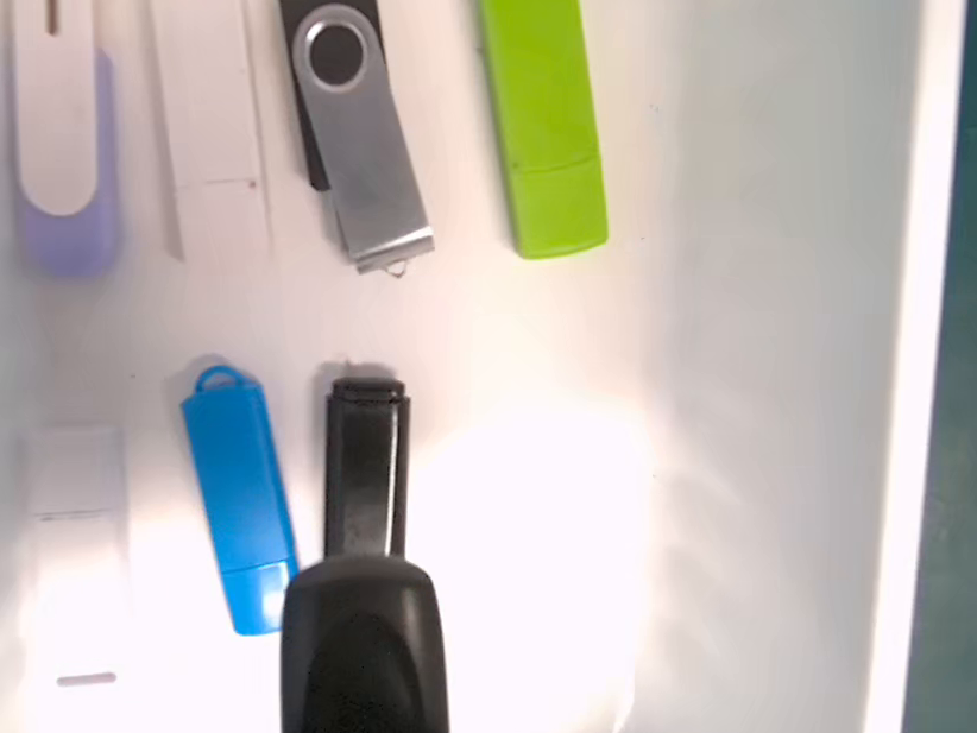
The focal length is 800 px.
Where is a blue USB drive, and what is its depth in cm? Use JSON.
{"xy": [226, 417], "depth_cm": 17.0}
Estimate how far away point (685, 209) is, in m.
0.168
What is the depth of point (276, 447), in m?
0.175
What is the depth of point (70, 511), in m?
0.177
